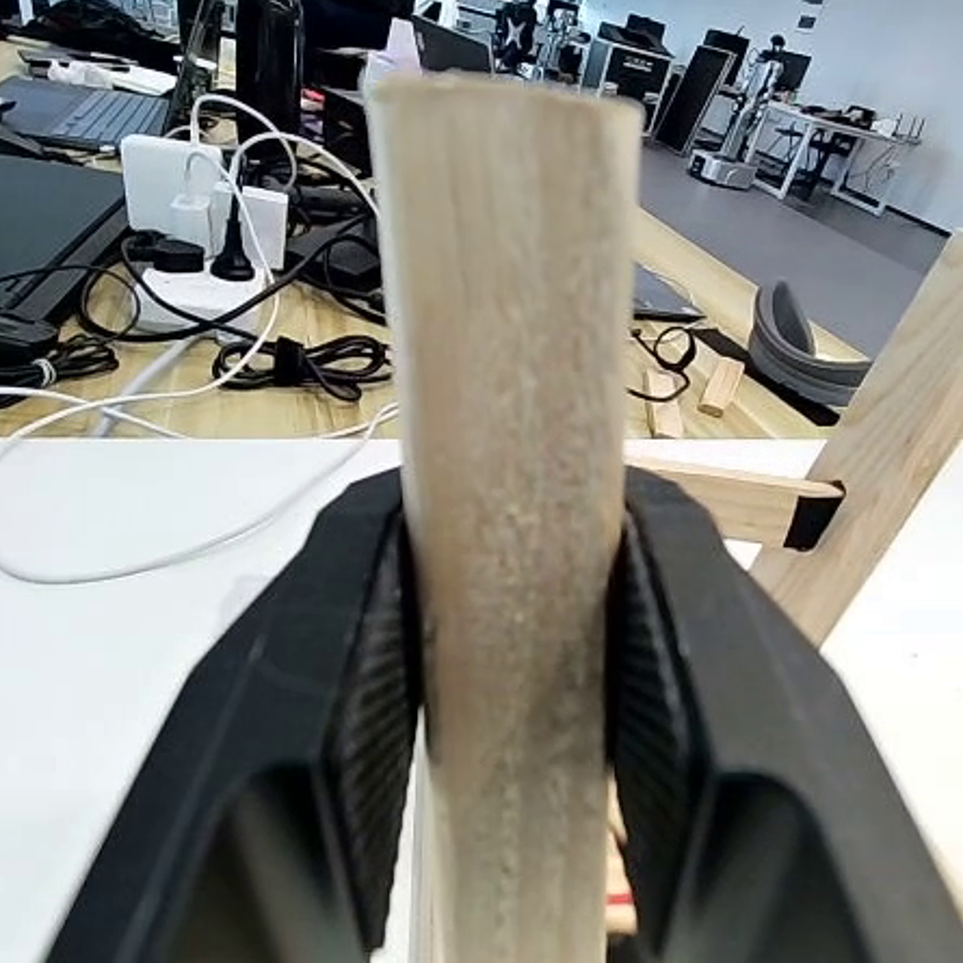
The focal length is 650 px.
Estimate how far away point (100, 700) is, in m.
0.26
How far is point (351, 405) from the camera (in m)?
0.48
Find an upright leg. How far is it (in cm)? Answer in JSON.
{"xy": [503, 358], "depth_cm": 6.5}
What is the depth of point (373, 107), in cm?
6.2
